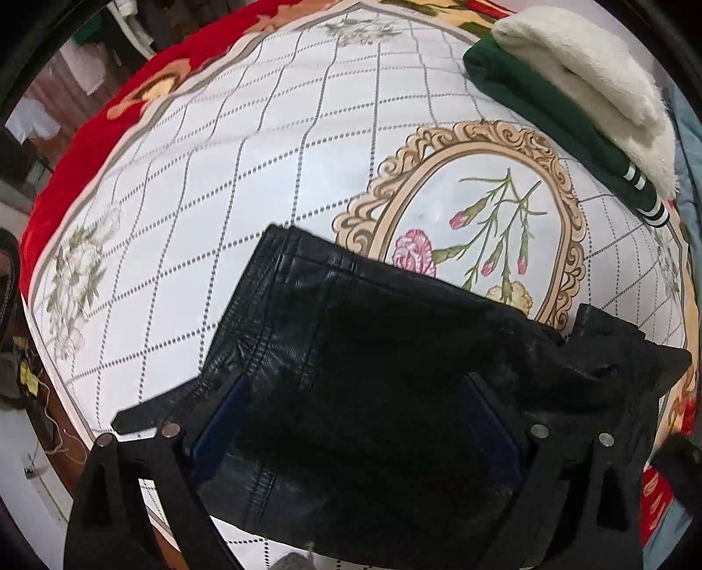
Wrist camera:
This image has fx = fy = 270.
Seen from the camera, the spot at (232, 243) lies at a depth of 0.189 m.
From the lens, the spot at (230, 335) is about 0.170 m away.
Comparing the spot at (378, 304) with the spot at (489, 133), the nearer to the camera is the spot at (378, 304).
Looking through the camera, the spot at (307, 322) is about 0.169 m away.
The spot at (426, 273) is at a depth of 0.187 m.
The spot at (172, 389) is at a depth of 0.161 m.
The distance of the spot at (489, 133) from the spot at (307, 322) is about 0.250 m.
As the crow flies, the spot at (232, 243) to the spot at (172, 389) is 0.121 m.
